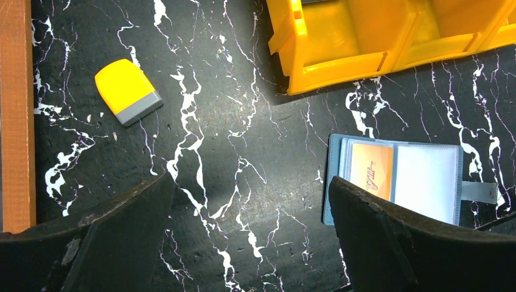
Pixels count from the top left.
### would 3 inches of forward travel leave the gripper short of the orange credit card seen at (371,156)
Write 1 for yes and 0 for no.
1

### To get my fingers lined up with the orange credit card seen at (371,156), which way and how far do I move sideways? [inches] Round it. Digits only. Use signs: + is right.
5

